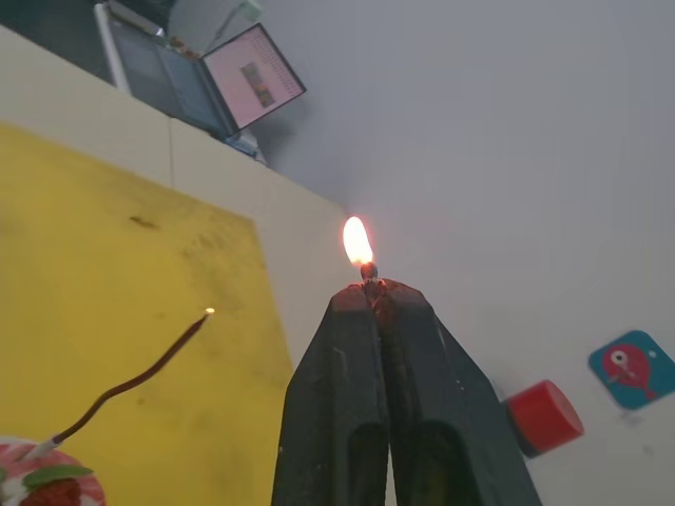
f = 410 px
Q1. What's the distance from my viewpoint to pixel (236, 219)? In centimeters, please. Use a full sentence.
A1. From the lens, pixel (236, 219) is about 53.8 cm away.

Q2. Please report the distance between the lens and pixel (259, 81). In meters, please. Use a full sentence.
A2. The camera is separated from pixel (259, 81) by 1.093 m.

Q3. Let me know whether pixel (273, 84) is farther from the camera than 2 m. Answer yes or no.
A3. no

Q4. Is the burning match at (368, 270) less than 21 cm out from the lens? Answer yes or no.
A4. yes

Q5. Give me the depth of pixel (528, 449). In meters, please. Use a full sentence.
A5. Seen from the camera, pixel (528, 449) lies at a depth of 0.424 m.

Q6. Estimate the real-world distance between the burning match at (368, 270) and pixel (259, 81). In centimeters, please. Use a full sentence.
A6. The distance from the burning match at (368, 270) to pixel (259, 81) is 111.0 cm.

